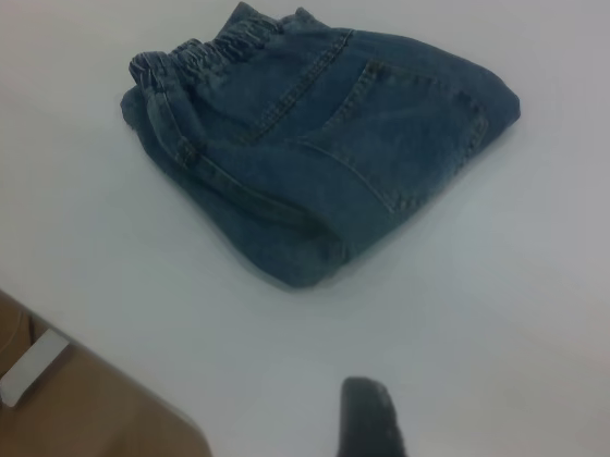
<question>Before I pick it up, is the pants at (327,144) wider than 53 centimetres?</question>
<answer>No</answer>
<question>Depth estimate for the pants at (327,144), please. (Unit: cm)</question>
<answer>49.8 centimetres</answer>
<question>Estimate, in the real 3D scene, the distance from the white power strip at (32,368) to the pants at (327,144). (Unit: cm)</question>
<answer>119.4 centimetres</answer>
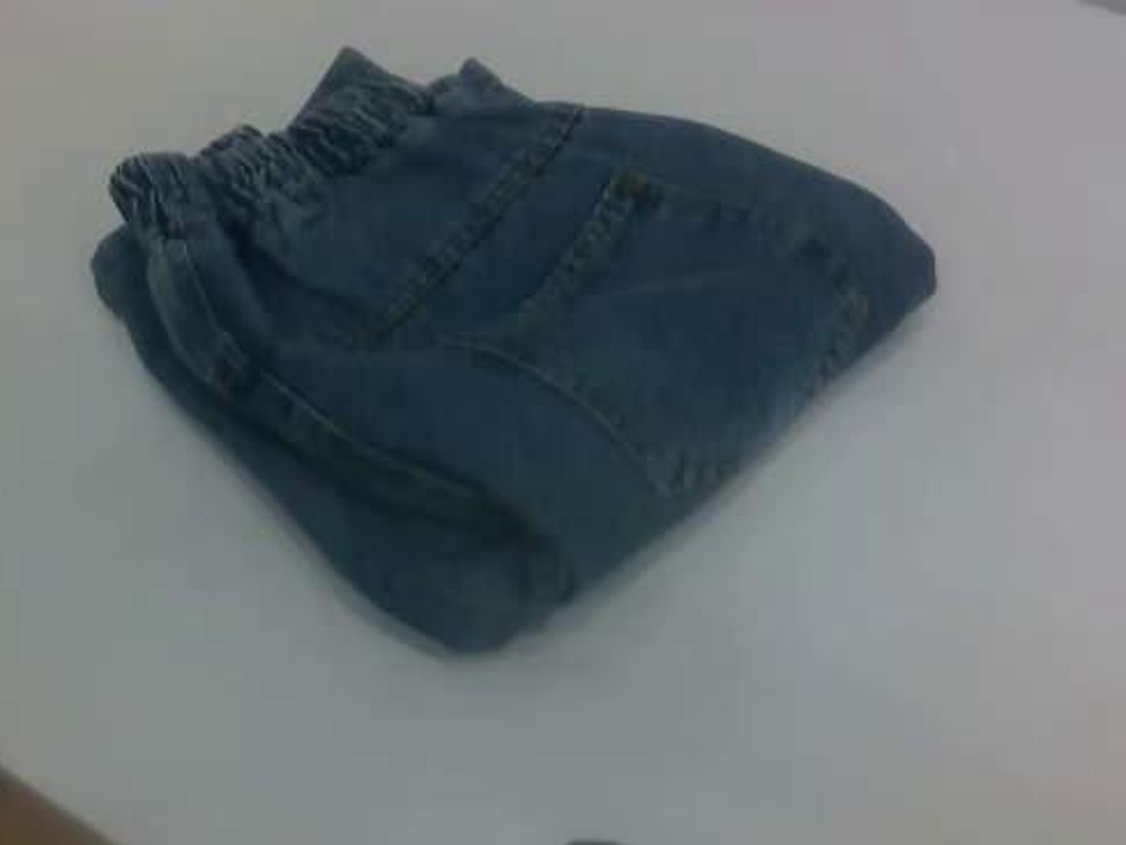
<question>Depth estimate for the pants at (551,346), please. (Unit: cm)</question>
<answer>49.7 centimetres</answer>
